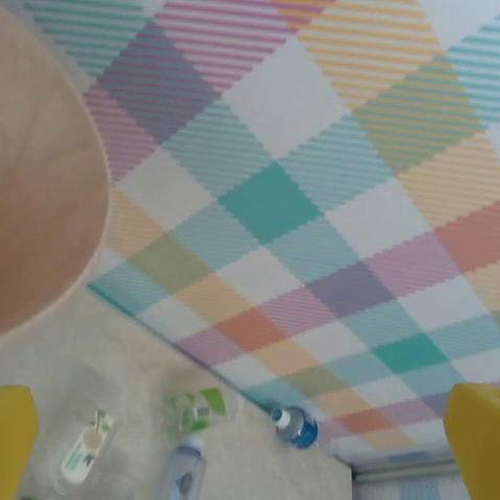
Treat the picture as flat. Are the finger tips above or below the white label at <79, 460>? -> Above
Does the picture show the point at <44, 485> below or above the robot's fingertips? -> Below
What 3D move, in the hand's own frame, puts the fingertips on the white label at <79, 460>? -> 6.5 in left / 12.4 in down / 8.7 in forward
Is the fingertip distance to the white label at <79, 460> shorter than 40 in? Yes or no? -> Yes
